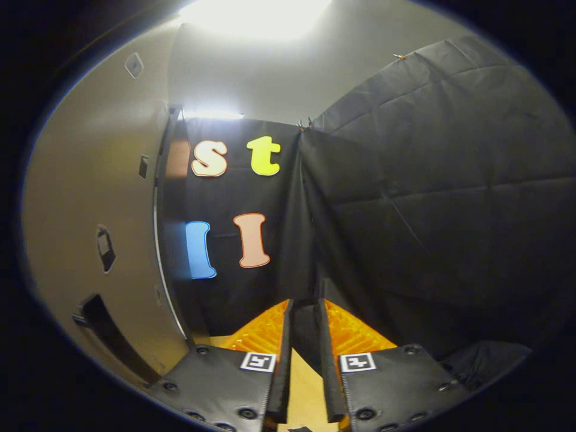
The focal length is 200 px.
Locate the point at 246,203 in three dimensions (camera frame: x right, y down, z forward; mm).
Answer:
(-151, -50, 672)

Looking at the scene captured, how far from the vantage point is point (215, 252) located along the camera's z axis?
1.949ft

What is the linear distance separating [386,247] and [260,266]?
44.6cm

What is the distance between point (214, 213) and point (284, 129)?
518 millimetres

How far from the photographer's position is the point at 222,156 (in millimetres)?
638

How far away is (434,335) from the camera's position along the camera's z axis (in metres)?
0.266

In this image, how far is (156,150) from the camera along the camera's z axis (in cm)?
18.8

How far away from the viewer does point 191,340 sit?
0.213m

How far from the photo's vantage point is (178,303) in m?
0.208

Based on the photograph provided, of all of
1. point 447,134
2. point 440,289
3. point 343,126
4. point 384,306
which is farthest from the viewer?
point 343,126

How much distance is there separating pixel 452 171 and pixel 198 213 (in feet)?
2.262

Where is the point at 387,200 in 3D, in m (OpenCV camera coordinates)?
(0.238, -0.045, 0.408)

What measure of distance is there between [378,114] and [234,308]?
83.5 centimetres

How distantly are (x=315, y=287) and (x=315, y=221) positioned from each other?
29.9 centimetres

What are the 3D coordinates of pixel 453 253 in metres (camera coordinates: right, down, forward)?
(0.319, 0.082, 0.258)

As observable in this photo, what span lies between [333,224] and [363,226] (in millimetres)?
136

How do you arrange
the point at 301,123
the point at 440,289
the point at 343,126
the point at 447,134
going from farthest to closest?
1. the point at 301,123
2. the point at 343,126
3. the point at 440,289
4. the point at 447,134

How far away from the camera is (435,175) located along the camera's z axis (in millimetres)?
285

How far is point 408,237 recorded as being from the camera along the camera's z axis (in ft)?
1.181

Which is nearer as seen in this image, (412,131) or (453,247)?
(453,247)

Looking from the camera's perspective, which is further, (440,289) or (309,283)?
(309,283)

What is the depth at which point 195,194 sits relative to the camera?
1.883ft

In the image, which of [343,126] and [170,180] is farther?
[343,126]
